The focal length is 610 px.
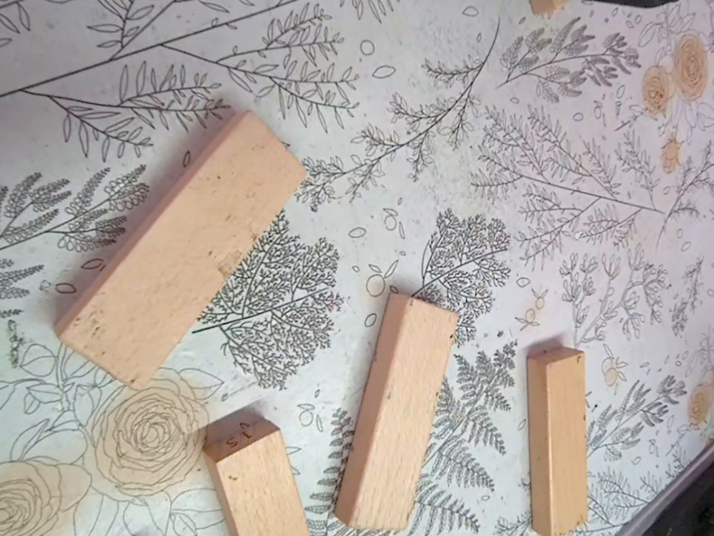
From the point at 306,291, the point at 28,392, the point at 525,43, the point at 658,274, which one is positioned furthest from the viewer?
the point at 658,274

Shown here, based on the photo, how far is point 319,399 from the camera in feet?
0.81

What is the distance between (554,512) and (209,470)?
180 mm

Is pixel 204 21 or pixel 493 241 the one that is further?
pixel 493 241

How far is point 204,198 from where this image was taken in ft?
0.67

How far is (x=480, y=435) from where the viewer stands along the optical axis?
11.51 inches

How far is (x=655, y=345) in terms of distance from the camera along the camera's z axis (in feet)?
1.18

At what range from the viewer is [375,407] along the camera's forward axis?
24.8 centimetres

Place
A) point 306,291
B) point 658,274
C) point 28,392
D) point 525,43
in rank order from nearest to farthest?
point 28,392, point 306,291, point 525,43, point 658,274

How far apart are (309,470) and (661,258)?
24.6 centimetres

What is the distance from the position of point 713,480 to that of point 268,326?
33.7cm

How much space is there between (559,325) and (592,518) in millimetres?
115

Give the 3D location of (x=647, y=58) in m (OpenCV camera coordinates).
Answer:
(0.169, -0.114, 0.332)

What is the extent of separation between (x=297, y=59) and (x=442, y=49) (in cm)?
6.9

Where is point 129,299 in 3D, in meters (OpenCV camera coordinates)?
(-0.068, 0.009, 0.196)

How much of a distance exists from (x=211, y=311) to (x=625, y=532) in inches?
11.43

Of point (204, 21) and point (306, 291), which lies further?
point (306, 291)

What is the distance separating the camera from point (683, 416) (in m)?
0.38

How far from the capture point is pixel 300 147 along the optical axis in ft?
0.77

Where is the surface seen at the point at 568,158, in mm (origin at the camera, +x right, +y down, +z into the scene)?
(112, -53, 306)

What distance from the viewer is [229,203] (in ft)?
0.68

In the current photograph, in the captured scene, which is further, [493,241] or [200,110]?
[493,241]

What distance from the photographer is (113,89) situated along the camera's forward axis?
20.2cm
